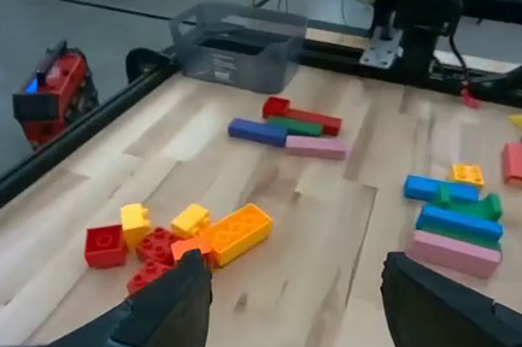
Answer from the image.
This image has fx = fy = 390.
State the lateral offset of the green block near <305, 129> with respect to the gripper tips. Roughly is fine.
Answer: right by 4 centimetres
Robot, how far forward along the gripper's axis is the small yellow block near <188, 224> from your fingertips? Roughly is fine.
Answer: approx. 23 centimetres
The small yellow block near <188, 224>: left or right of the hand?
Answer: left
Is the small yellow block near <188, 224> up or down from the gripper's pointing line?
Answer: down
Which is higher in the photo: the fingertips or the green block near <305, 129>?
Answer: the green block near <305, 129>
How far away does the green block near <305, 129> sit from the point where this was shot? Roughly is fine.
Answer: approx. 51 centimetres
